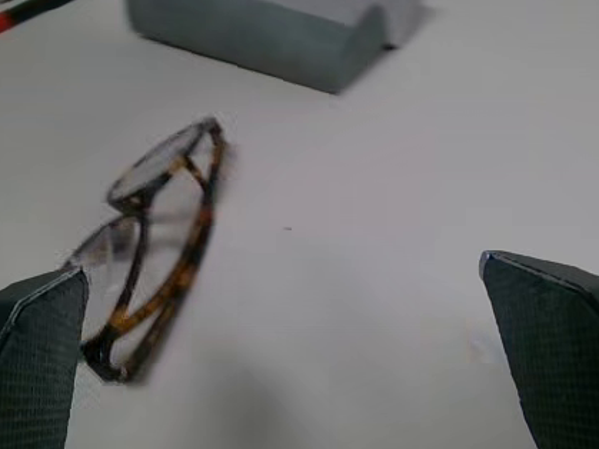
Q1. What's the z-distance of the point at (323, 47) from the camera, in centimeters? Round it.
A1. 29

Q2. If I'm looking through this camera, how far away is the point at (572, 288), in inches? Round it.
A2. 3

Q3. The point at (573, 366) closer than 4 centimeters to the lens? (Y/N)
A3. N

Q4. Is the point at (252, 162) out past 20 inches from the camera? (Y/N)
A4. N

